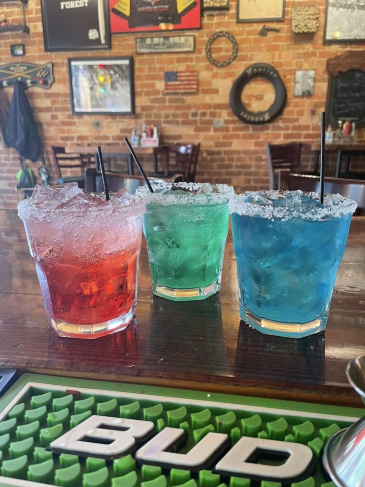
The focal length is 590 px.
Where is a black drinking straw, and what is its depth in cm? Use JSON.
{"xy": [322, 157], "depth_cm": 44.5}
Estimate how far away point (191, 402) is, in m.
0.376
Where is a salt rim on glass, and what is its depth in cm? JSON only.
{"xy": [76, 204], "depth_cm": 42.9}
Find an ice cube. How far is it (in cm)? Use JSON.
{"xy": [54, 195], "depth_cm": 49.2}
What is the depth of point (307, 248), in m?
0.425
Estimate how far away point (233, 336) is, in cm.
43.5
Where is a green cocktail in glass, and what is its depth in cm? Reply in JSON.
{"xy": [186, 238], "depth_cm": 49.1}
